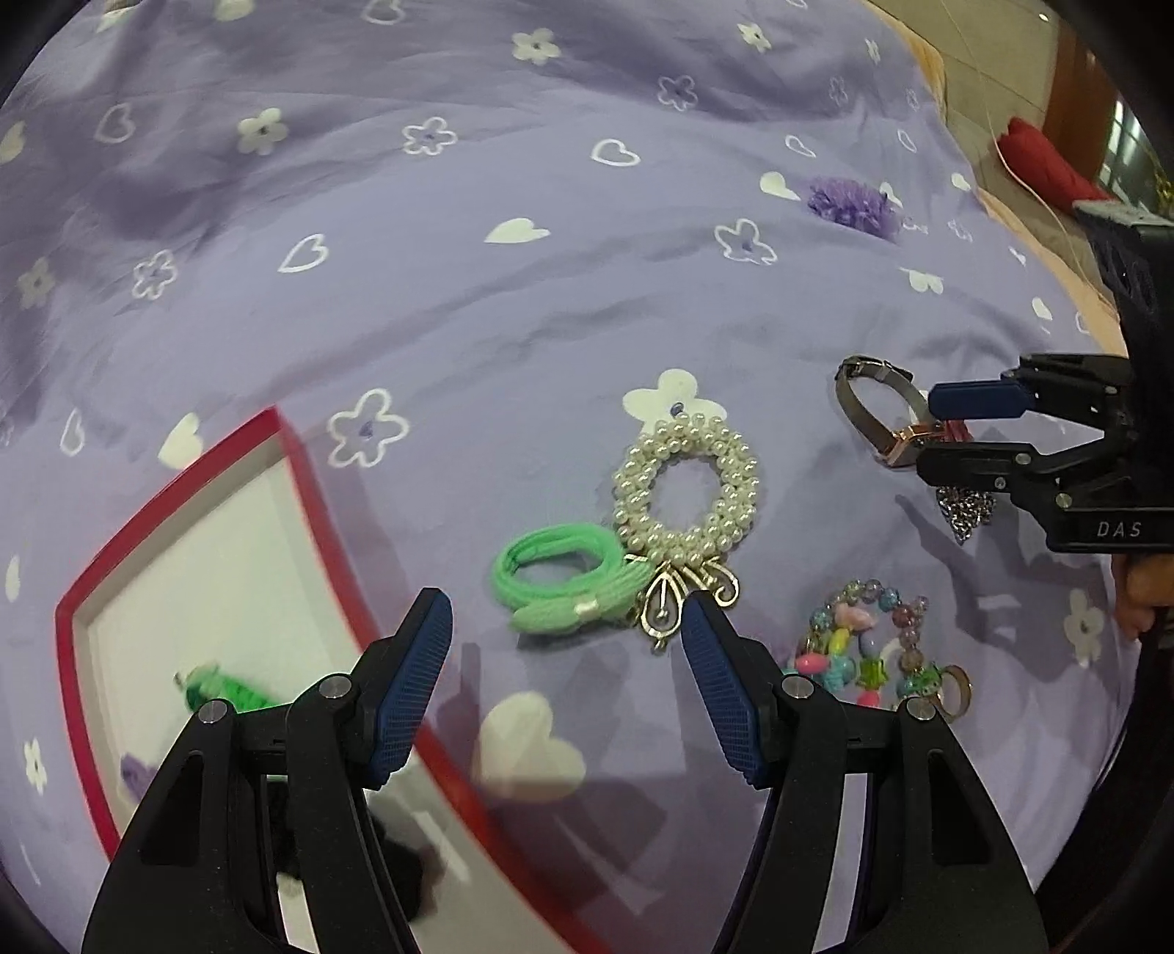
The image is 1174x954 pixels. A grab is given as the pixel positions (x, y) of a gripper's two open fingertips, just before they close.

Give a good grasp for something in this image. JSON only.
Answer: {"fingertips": [[538, 503], [603, 659]]}

